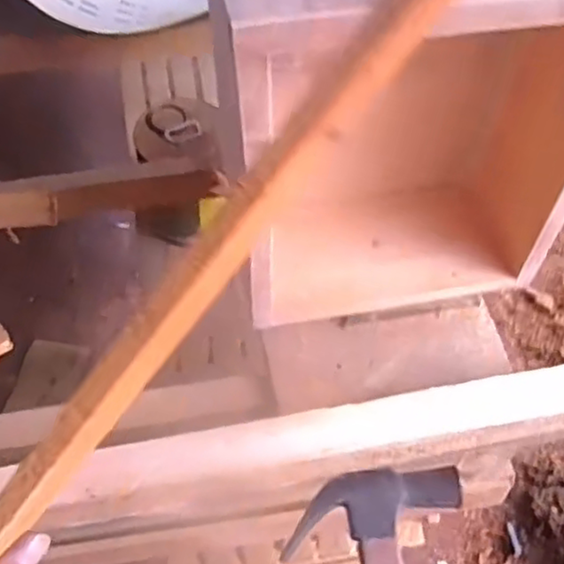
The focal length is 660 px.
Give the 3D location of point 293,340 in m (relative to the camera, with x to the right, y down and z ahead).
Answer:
(0.014, 0.068, 0.734)

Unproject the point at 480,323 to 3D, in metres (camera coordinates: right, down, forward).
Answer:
(0.229, 0.050, 0.749)

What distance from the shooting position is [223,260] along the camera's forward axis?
0.238 metres

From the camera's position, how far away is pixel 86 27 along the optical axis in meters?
1.015

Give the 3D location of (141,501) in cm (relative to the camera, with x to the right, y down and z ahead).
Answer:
(-13.3, 21.3, 62.5)

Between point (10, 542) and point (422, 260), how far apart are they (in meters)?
0.598

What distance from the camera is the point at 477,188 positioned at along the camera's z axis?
75.9cm

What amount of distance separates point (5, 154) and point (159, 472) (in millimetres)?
1582

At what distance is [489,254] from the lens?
2.527 feet

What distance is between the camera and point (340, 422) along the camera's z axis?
2.128ft

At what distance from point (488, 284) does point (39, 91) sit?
1589 mm

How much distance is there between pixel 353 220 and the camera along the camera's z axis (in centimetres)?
80.6

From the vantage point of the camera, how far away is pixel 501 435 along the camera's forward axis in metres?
0.674

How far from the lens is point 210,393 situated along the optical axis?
27.89 inches

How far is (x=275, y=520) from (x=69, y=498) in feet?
1.400

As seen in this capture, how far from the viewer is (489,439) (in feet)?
2.194
